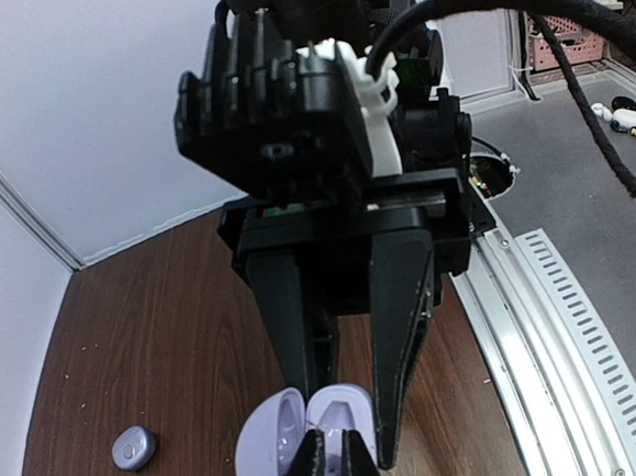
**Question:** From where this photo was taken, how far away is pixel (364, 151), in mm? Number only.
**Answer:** 86

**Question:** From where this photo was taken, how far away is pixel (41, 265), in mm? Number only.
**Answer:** 653

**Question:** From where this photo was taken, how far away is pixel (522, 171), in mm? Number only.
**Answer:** 452

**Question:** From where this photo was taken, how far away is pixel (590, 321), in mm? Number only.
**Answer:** 291

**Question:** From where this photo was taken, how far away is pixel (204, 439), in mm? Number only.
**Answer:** 353

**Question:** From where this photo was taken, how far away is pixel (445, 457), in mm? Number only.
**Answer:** 267

